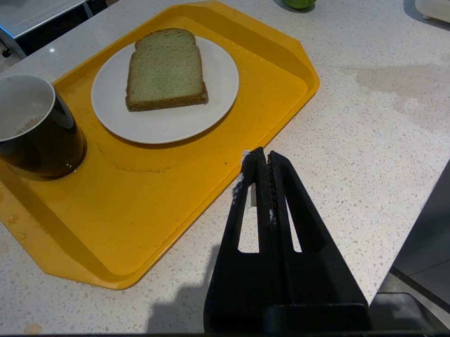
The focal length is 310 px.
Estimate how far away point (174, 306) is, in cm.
30.1
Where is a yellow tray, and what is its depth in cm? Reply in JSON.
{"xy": [134, 234], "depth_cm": 33.7}
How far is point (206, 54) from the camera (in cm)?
45.7
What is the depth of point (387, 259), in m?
0.32
